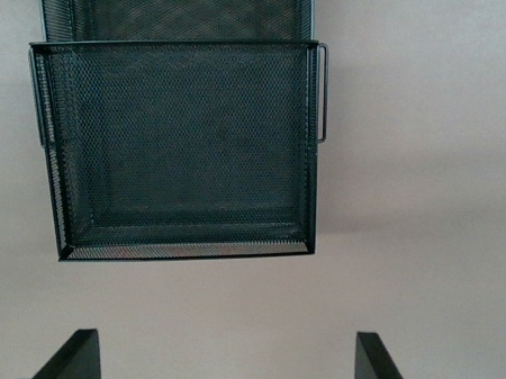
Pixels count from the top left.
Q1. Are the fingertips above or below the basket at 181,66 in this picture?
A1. Below.

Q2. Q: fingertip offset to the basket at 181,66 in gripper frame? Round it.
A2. Left 3 in, up 6 in, forward 12 in.

